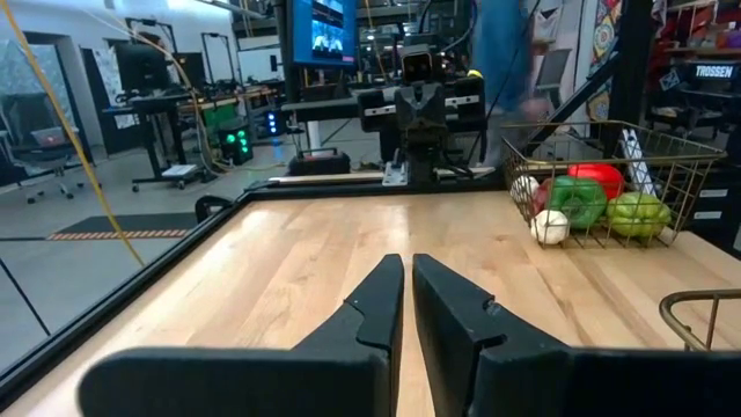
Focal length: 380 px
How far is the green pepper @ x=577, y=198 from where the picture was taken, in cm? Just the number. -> 51.5
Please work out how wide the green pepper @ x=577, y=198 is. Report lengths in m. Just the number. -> 0.073
